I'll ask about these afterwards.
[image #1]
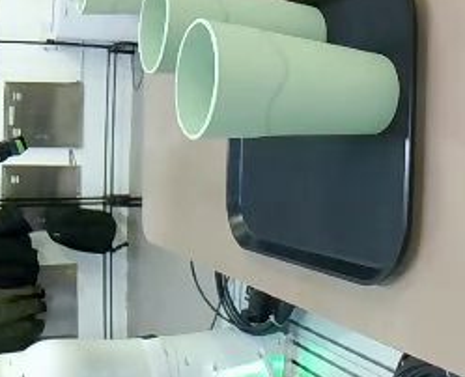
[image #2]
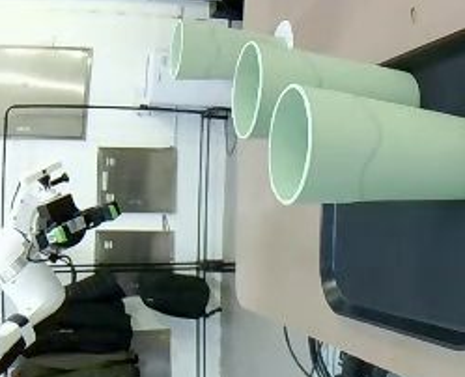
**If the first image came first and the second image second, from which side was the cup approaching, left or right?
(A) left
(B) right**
A

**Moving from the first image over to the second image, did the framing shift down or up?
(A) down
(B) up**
B

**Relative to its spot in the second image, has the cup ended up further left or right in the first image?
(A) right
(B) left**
B

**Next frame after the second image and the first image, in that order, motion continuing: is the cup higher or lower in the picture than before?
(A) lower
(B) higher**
B

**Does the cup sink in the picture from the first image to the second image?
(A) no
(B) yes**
B

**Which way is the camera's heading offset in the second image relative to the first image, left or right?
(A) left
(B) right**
A

